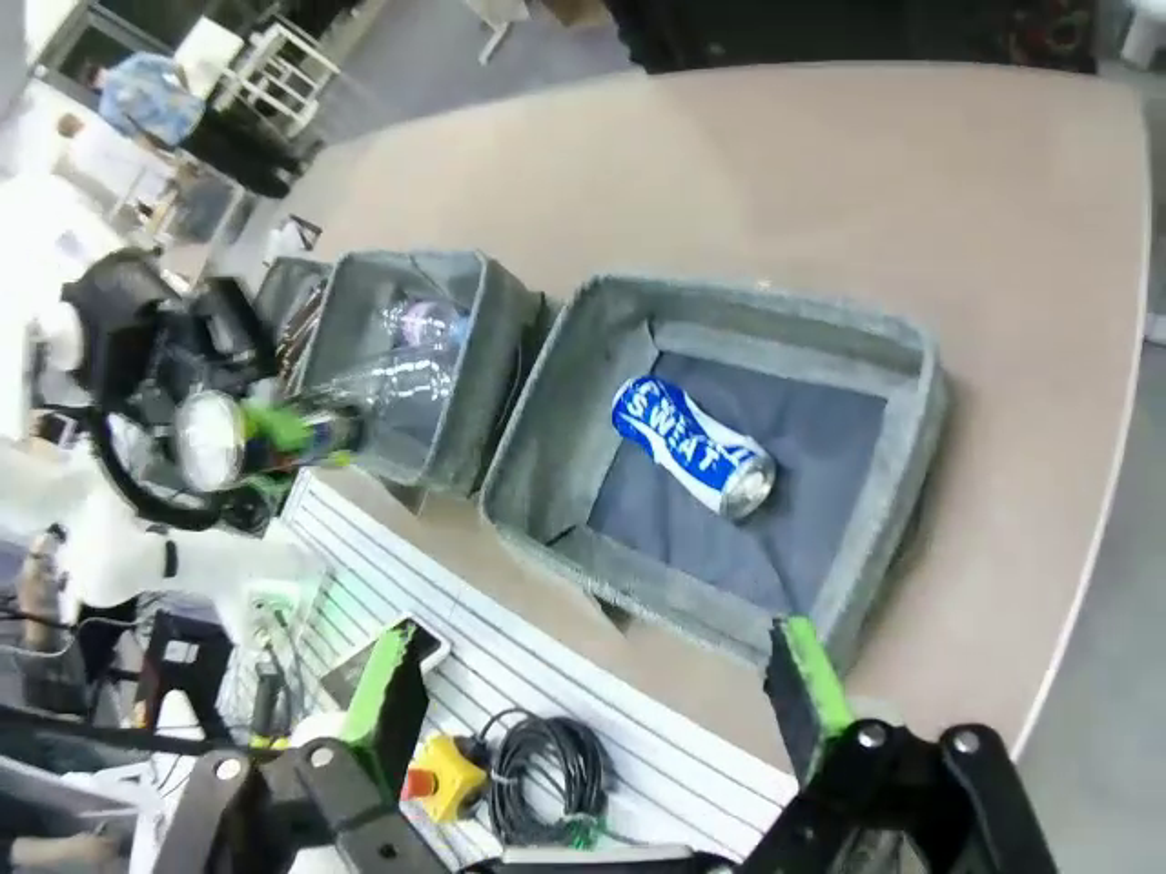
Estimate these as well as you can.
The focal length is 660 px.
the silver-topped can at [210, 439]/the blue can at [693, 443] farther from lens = the blue can
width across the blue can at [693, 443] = 49 millimeters
